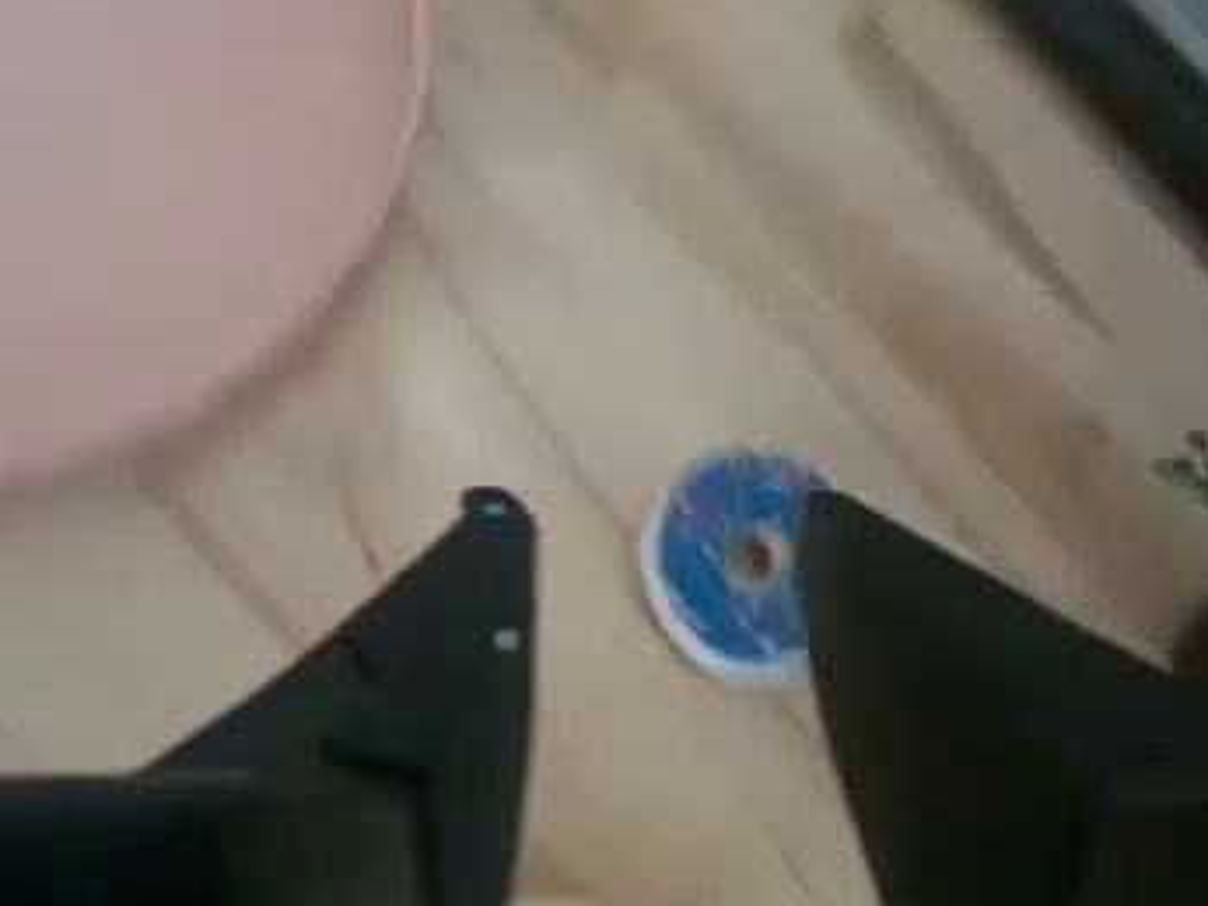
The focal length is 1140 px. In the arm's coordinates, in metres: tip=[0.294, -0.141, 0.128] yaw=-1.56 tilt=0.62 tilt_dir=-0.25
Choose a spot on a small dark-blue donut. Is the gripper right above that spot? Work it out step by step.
Small dark-blue donut: at (740, 561)
Where the gripper would land: (487, 576)
Offset right in the picture: about 0.056 m
Offset up in the picture: about 0.003 m
Picture right, in the arm's axes = (cos(yaw), sin(yaw)) = (cos(-1.56), sin(-1.56)) = (0.011, -1.000)
Picture up, in the arm's axes = (-sin(yaw), cos(yaw)) = (1.000, 0.011)
Move = offset right * picture right + offset up * picture up = 0.056 * (0.011, -1.000) + 0.003 * (1.000, 0.011) = (0.004, -0.056) m
Goal = tip + move = (0.294, -0.141) + (0.004, -0.056) = (0.298, -0.197) m
Length of the move = sqrt(0.004^2 + (-0.056)^2) = 0.056 m
Lined up (within 0.02 m)? 0.056 >= 0.02, so no
